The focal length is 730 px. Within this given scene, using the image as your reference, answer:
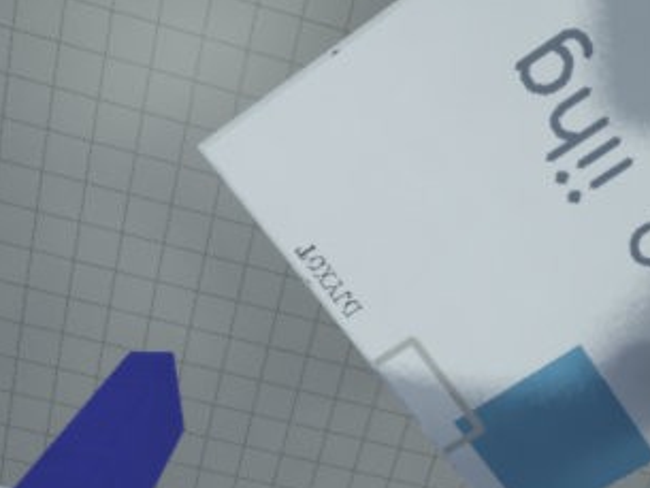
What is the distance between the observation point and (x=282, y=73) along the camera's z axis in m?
0.155

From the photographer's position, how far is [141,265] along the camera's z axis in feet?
0.564

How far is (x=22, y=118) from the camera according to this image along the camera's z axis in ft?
0.541

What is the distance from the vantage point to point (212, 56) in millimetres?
156

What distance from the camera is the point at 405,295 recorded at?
3.67 inches

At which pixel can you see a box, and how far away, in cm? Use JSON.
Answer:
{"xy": [587, 175], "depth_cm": 8.6}
